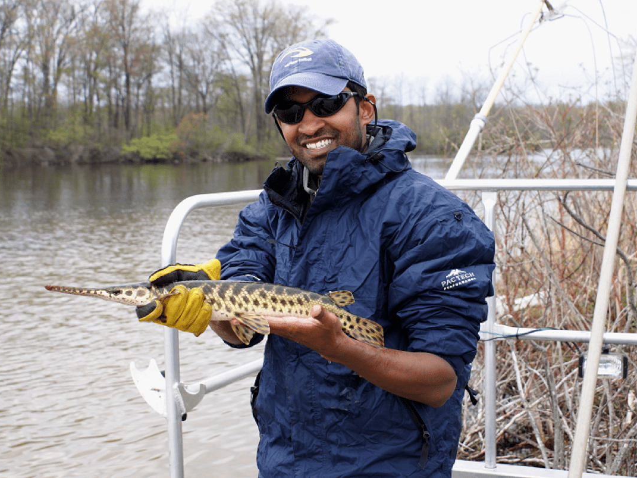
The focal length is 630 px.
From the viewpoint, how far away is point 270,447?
6.70ft

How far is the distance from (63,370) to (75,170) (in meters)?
38.4

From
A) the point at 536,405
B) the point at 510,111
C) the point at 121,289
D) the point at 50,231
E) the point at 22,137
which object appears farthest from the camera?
the point at 22,137

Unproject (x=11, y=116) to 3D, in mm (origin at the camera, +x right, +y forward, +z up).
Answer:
(-24726, 50824, 9854)

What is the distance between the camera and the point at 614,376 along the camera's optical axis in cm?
289

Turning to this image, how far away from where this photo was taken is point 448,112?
831 inches

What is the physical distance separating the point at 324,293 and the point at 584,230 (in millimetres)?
3601

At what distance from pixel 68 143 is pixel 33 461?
50.7 metres

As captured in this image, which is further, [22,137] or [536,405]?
[22,137]

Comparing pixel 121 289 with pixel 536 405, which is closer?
pixel 121 289

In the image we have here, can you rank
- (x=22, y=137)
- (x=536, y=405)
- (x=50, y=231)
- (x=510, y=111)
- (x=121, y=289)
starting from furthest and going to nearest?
(x=22, y=137), (x=50, y=231), (x=510, y=111), (x=536, y=405), (x=121, y=289)

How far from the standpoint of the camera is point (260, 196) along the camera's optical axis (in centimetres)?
245

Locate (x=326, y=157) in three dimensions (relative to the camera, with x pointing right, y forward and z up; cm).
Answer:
(3, 204, 26)

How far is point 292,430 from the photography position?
1965mm

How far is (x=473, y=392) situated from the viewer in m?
2.11

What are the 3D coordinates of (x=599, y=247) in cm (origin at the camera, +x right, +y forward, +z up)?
(200, 447, -6)

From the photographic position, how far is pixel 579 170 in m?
5.23

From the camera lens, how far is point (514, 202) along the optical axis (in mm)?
4631

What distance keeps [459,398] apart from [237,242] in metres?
0.98

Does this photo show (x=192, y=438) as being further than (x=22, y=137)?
No

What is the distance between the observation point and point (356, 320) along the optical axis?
6.16 feet

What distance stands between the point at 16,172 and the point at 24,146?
10894mm

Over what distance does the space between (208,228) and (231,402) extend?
433 inches
